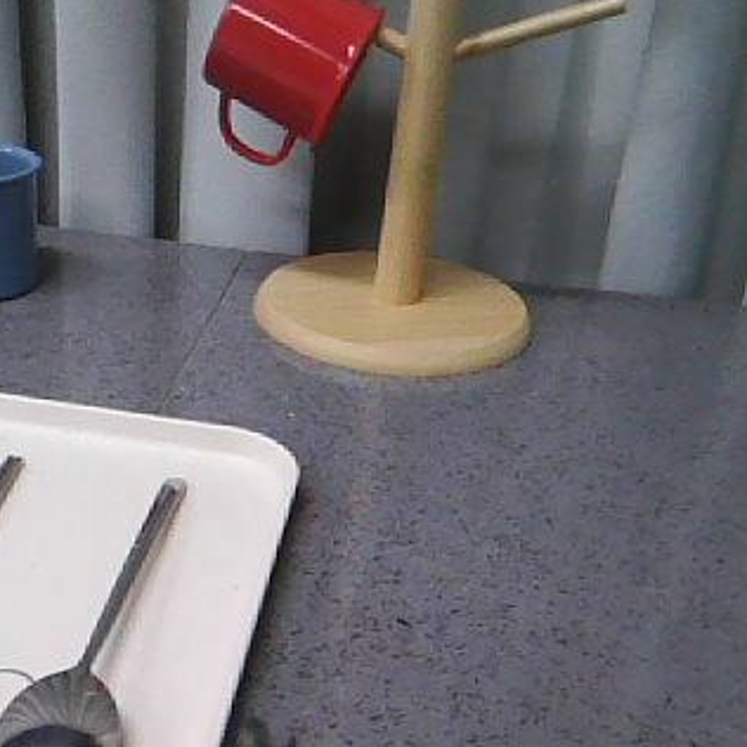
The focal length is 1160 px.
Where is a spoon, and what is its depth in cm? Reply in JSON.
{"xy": [57, 736], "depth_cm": 33.4}
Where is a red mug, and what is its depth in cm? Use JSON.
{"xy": [289, 48], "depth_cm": 55.6}
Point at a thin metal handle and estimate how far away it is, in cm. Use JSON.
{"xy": [173, 488], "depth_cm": 46.4}
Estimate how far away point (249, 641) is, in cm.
37.5
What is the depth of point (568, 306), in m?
0.664
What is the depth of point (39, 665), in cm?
37.6
